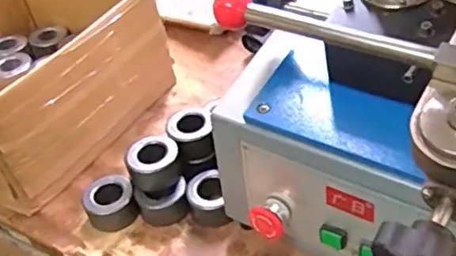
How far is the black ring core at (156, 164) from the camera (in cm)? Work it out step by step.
Edge pixels: (153, 135), (152, 192)
Real size ≈ 6.9 cm
Size in the image = √((153 − 152)² + (192 − 135)²) = 57 px
Focal length ≈ 570 px
Depth = focal length × real size / size in the image = 570 × 6.9 / 57 = 69.0 cm
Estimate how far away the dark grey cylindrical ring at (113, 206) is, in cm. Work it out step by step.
Edge pixels: (101, 177), (119, 230)
Real size ≈ 6.8 cm
Size in the image = √((119 − 101)² + (230 − 177)²) = 56 px
Depth = focal length × real size / size in the image = 570 × 6.8 / 56 = 69.2 cm
